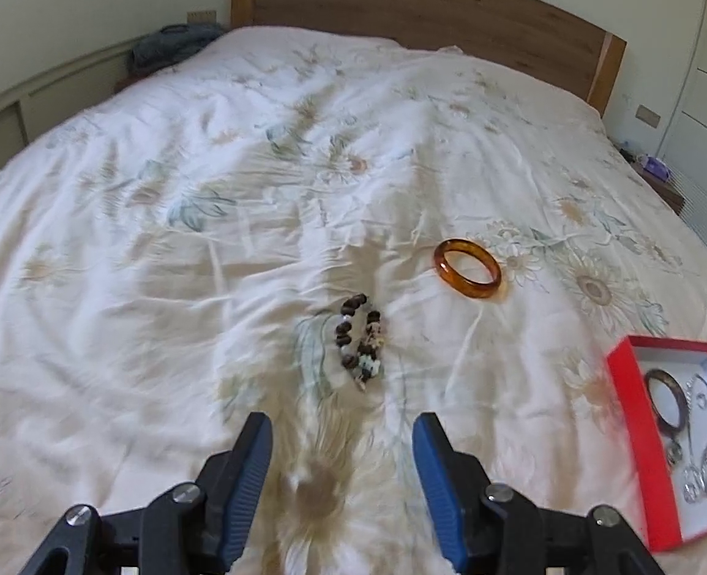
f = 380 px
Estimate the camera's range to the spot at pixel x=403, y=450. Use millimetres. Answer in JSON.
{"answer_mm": 231}
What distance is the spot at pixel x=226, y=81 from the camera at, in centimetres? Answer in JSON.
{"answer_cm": 83.9}
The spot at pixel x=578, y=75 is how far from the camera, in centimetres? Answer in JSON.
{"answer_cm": 136.0}
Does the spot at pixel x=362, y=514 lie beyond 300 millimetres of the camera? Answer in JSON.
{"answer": false}
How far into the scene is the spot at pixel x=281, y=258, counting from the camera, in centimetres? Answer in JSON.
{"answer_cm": 33.0}
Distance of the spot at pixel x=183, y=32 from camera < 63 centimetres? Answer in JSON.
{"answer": false}
